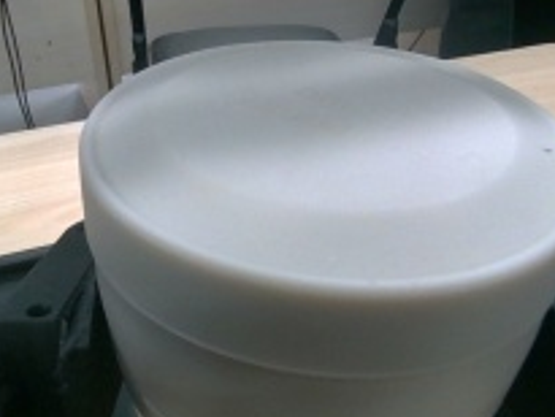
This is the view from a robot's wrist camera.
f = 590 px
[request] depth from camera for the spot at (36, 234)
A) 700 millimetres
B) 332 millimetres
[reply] B) 332 millimetres
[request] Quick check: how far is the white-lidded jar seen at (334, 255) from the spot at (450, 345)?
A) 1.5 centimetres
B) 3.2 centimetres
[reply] A) 1.5 centimetres
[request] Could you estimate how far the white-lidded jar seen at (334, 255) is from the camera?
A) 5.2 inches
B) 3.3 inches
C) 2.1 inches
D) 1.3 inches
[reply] C) 2.1 inches
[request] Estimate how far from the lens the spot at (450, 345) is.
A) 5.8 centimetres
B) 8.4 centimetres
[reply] A) 5.8 centimetres
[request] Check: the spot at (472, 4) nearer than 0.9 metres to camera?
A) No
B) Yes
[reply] A) No
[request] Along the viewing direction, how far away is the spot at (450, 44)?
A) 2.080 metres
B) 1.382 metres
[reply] B) 1.382 metres
